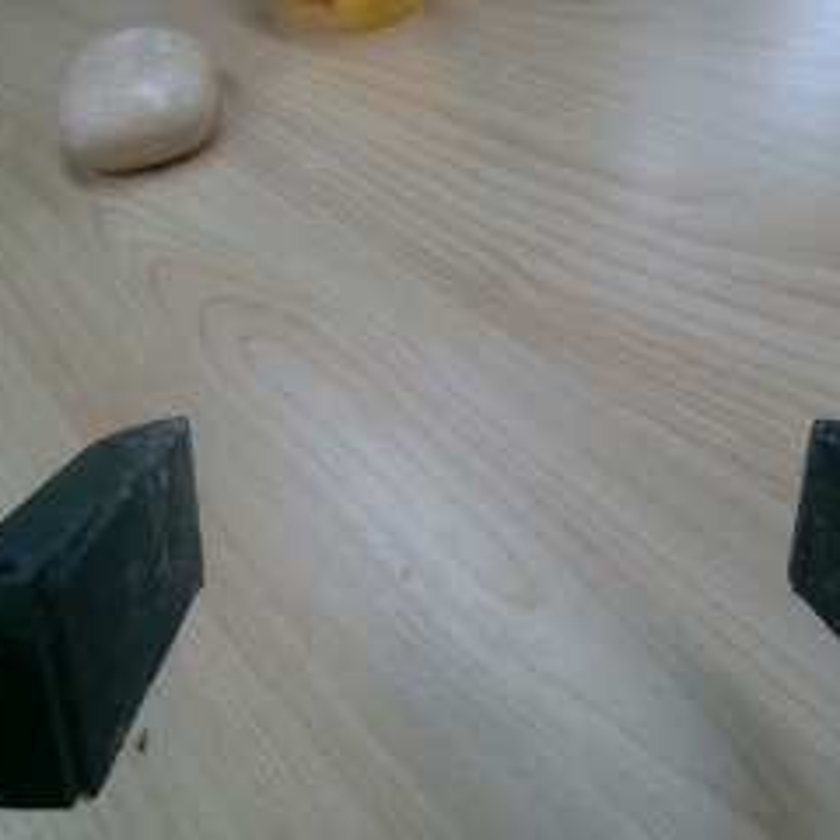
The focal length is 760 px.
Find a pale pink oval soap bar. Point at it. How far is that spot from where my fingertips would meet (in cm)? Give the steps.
Where the fingertips would meet: pixel (496, 463), depth ≈ 11.2 cm
Pale pink oval soap bar: pixel (134, 110), depth ≈ 25.1 cm
Ahead = object depth - fingertip depth = 25.1 - 11.2 = 13.9 cm
Right of the fingertips ≈ -10.9 cm
Down from the fingertips ≈ -10.9 cm
Distance = sqrt(ahead^2 + right^2 + down^2) = sqrt(13.9^2 + (-10.9)^2 + (-10.9)^2) = 20.8 cm
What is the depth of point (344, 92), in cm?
29.1
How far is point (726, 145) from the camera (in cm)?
23.3
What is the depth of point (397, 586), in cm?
14.0
